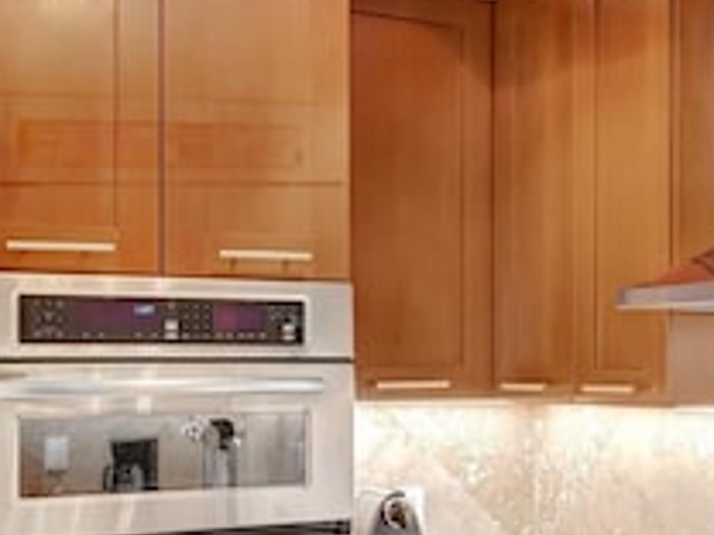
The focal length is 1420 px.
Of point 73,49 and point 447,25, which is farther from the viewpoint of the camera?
point 447,25

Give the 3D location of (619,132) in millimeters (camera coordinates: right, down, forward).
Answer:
(541, -284, 2922)

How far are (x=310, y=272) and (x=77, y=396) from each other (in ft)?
1.71

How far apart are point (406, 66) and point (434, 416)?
87cm

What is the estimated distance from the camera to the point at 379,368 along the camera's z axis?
328 centimetres

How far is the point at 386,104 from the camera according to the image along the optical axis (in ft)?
10.8

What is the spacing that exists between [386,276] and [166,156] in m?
0.67

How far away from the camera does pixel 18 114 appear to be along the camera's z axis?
271cm

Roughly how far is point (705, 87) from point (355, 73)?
851 mm

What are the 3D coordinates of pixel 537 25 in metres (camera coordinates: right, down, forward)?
(0.41, -0.55, 3.24)

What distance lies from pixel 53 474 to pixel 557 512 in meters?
1.41

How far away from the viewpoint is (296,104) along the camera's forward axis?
9.61 feet

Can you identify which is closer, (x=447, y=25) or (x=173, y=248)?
(x=173, y=248)

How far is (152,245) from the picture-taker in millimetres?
2790

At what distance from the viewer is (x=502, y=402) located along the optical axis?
3655 millimetres

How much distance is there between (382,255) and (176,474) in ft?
2.60

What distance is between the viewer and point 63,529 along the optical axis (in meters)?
2.64

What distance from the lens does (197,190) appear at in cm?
283

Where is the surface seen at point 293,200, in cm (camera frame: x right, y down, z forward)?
(-12, -13, 290)

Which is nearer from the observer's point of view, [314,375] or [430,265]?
[314,375]

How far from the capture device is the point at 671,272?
2691mm
